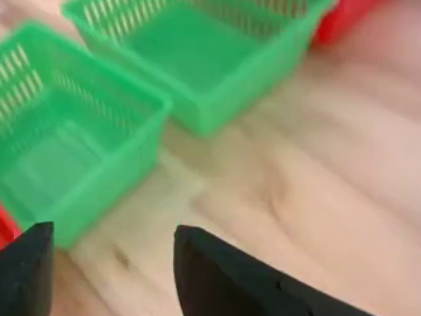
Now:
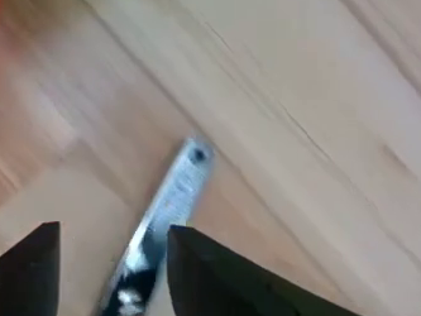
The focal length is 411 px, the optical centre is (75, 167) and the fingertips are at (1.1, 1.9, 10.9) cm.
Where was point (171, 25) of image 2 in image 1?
[138, 290]
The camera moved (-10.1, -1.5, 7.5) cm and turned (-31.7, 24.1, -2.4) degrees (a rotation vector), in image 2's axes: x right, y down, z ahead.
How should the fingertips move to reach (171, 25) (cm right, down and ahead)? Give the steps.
Match in image 1: (138, 290)
Lens distortion: small
Corrected for the turn = (138, 290) rotated by (31.7, -24.1, 2.4) degrees = (-43, 52)
Disparity in x = -43 - 171 = -214 px
Pixels from centre = -43 - 75 = -118 px
Depth = (focal length · move right - pixels from centre · move ahead) / disparity = (411 · (-10.1) - (-118) · 7.5) / (-214) = (-4151.1 - (-885)) / (-214) = -3266.1 / (-214) = 15.3 cm
Right of the camera = (x - centre x) · depth / focal length = (171 - 75) · 15.3 / 411 = 3.6 cm
Down from the camera = (y - centre y) · depth / focal length = (25 - 167) · 15.3 / 411 = -5.3 cm
Offset = (right, down, depth) - fingertips = (3.6, -5.3, 15.3) - (1.1, 1.9, 10.9) = (2.5, -7.2, 4.4) cm
Would the fingertips close on that exact spot? no
